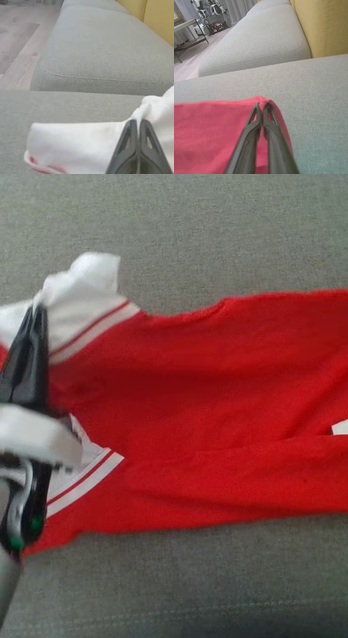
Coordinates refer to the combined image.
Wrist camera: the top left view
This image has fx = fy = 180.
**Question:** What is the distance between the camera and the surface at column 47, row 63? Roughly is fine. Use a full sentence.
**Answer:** Measured from the camera, the surface at column 47, row 63 is 556 mm away.

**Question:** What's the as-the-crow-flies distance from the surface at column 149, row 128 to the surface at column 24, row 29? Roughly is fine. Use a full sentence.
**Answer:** The Euclidean distance from the surface at column 149, row 128 to the surface at column 24, row 29 measures 2125 mm.

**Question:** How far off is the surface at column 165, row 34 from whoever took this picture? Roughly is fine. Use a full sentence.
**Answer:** Measured from the camera, the surface at column 165, row 34 is 1019 mm away.

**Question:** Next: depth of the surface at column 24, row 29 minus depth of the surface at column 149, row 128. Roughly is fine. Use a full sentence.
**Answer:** Compared with the surface at column 149, row 128, the surface at column 24, row 29 is farther from the lens by 1954 mm.

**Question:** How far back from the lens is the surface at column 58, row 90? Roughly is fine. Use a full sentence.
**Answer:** Measured from the camera, the surface at column 58, row 90 is 501 mm away.

